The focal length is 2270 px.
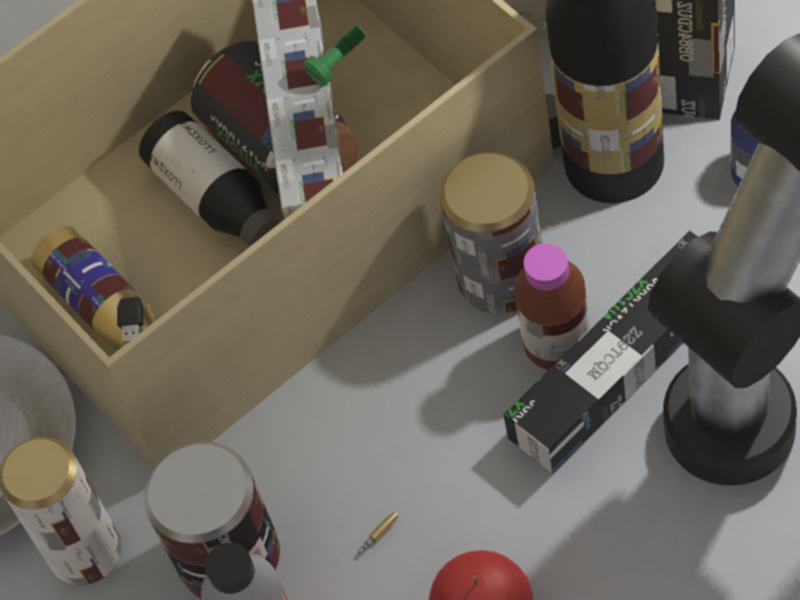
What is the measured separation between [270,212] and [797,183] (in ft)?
1.56

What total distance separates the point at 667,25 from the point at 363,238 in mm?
270

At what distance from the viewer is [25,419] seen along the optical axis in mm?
1668

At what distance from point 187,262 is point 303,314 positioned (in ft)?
0.48

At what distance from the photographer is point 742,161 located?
1.66 meters

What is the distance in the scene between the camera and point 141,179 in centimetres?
176.5

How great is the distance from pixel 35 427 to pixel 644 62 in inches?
20.22

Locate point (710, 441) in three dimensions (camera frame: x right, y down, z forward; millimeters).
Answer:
(212, 97, 1553)

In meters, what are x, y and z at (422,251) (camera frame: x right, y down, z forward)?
(0.017, -0.036, 1.674)

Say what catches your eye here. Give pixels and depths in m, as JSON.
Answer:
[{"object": "box", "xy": [297, 100], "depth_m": 1.643}, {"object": "can", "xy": [206, 508], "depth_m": 1.492}]

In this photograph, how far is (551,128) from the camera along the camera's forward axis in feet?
5.61

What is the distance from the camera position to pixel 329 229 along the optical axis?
5.135 ft

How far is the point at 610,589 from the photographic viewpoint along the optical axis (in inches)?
60.82

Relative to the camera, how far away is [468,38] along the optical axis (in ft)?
5.53

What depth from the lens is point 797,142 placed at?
1.33m

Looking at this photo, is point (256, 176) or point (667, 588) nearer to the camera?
point (667, 588)

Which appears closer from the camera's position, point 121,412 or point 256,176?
point 121,412

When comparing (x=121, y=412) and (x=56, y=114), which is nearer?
(x=121, y=412)
